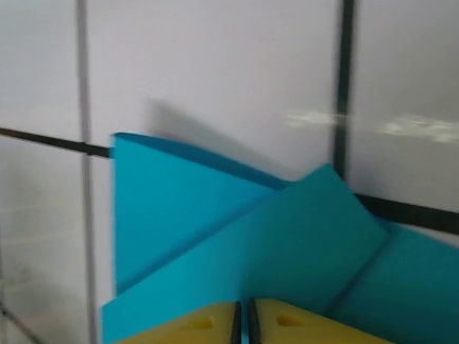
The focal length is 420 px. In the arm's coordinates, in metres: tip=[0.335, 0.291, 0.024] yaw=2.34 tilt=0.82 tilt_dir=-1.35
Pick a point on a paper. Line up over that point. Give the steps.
Paper: at (248, 237)
Going straight down, the gripper lands at: (272, 308)
Offset right in the picture ≈ 0.003 m
Offset up in the picture ≈ 0.020 m
Picture right, in the arm's axes = (cos(yaw), sin(yaw)) = (cos(2.34), sin(2.34)) = (-0.696, 0.718)
Picture up, in the arm's axes = (-sin(yaw), cos(yaw)) = (-0.718, -0.696)
Move = offset right · picture right + offset up · picture up = 0.003 · (-0.696, 0.718) + 0.020 · (-0.718, -0.696) = (-0.016, -0.012) m
Goal = tip + move = (0.335, 0.291) + (-0.016, -0.012) = (0.319, 0.279) m
Length of the move = √((-0.016)² + (-0.012)²) = 0.02000 m
Already lined up (within 0.02 m)? 0.02000 ≥ 0.02, so no
